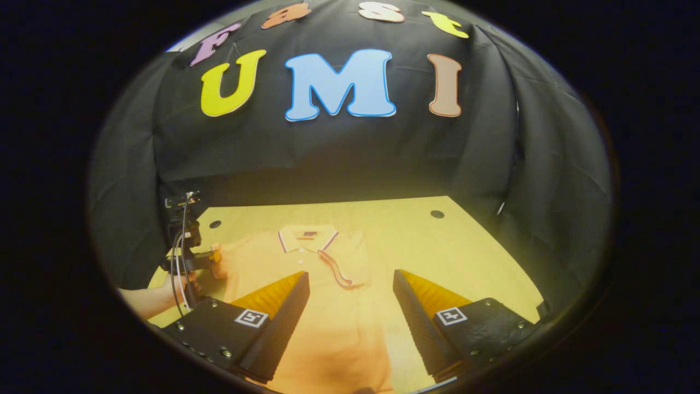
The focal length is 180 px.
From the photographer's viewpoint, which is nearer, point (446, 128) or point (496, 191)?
point (446, 128)

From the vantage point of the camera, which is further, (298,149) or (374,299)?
(298,149)

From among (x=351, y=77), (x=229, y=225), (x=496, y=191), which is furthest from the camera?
(x=496, y=191)

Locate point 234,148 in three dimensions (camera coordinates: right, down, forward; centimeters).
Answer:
(-42.8, -22.1, 51.4)

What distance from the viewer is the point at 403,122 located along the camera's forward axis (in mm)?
507

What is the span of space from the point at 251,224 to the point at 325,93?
0.545 metres

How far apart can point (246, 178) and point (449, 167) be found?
798 millimetres

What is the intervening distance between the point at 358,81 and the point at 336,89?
0.075 m

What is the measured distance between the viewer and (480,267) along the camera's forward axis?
334 mm

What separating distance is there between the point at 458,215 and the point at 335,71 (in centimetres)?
70.5

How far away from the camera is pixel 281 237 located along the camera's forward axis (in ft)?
1.521

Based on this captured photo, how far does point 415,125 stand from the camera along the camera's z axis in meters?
0.513

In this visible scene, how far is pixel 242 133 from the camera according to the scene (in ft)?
1.621

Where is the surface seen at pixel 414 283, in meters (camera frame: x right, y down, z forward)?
(0.049, 0.072, 0.115)

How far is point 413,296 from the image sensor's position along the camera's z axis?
0.320 feet

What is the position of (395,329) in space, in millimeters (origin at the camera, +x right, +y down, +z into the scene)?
(82, 264, 231)

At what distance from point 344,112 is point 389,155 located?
0.221 m

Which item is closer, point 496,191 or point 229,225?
point 229,225

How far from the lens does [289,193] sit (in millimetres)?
625

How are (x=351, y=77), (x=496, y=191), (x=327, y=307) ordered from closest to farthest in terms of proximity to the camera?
(x=327, y=307), (x=351, y=77), (x=496, y=191)

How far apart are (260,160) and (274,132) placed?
0.123 metres

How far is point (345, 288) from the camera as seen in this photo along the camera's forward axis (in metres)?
0.327

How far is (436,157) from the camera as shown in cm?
59.1
